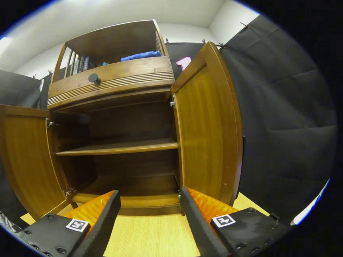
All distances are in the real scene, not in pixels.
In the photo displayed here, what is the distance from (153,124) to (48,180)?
2.323ft

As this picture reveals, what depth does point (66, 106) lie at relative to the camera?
40.2cm

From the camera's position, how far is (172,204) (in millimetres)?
481

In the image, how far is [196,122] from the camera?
0.297 m

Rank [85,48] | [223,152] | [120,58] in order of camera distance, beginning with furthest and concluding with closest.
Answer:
[120,58] → [85,48] → [223,152]

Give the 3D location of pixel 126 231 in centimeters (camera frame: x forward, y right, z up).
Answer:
(34.4, -16.0, -50.0)

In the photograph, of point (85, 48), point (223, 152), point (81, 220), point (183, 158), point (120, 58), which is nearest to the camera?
point (81, 220)

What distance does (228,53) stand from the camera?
3.144 ft

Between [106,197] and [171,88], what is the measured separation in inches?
16.83

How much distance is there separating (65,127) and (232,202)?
77.4 centimetres

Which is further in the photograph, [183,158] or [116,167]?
[116,167]

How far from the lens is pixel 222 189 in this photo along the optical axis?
187 millimetres

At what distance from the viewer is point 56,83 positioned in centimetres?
38.0

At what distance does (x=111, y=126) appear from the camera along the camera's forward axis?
2.536ft

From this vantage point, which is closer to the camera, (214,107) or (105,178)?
(214,107)

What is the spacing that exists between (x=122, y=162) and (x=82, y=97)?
580 millimetres

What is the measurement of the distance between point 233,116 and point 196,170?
21.9 cm

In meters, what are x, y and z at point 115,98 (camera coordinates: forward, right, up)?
(0.443, -0.209, 0.136)

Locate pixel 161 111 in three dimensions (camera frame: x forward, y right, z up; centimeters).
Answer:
(81.3, -6.0, 12.5)

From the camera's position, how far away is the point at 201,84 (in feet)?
0.777

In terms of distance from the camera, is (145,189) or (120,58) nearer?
(145,189)

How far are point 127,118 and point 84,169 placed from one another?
484mm

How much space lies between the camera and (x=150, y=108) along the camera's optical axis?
805 millimetres
